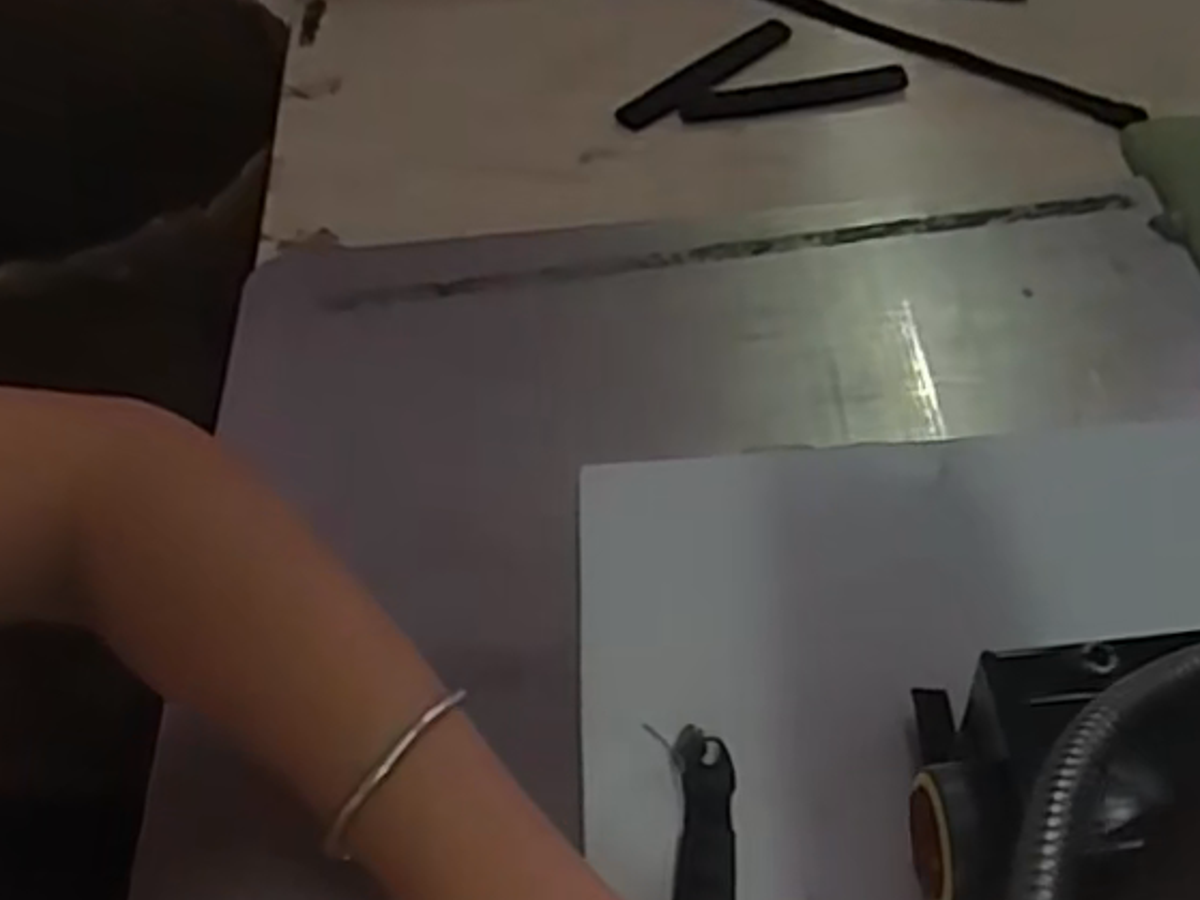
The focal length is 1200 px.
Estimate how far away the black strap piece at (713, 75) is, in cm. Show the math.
Opposite edges: (619, 126), (787, 25)
Actual size ≈ 10.2 cm
Size in the image = √((787 - 619)² + (126 - 25)²) = 196 px
Depth = focal length × actual size / size in the image = 1200 × 10.2 / 196 = 62.4 cm
